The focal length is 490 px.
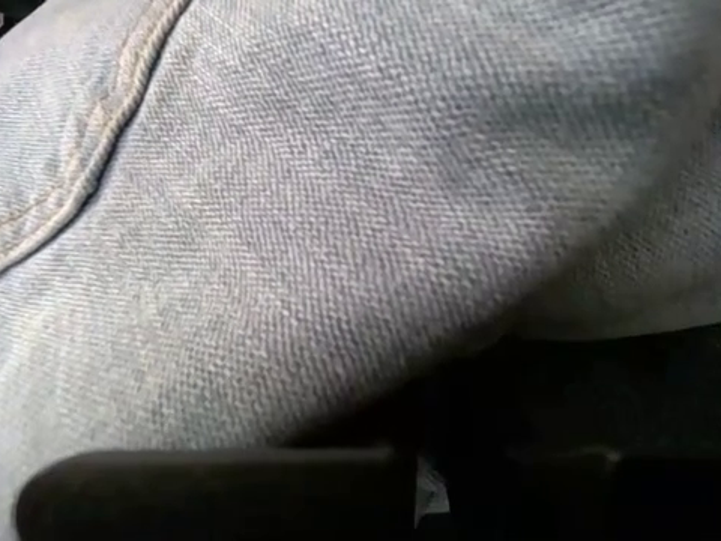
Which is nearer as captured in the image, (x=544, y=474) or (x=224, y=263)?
(x=544, y=474)

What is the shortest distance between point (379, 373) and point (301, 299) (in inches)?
0.61

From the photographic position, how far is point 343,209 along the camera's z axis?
72 millimetres

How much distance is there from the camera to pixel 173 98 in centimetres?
8.5

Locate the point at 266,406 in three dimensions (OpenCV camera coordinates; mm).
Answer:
(-13, 19, 69)

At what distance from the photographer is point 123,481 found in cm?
3.4

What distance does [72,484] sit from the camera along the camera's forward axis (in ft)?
0.114

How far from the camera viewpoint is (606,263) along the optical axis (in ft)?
0.257

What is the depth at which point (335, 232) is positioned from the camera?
72 mm

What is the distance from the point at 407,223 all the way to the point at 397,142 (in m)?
0.012

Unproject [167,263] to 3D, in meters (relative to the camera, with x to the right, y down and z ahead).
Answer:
(-0.031, -0.001, 0.080)

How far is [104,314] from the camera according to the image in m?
0.082

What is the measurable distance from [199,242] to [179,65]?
32 mm

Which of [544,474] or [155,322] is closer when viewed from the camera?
[544,474]

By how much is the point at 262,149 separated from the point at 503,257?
41 millimetres

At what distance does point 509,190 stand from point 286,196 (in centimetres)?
3.3

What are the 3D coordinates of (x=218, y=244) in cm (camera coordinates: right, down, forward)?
(-2.2, -0.4, 7.7)

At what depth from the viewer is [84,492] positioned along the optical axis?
0.035 m

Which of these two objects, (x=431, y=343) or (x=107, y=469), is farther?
(x=431, y=343)

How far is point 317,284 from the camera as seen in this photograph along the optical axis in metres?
0.071
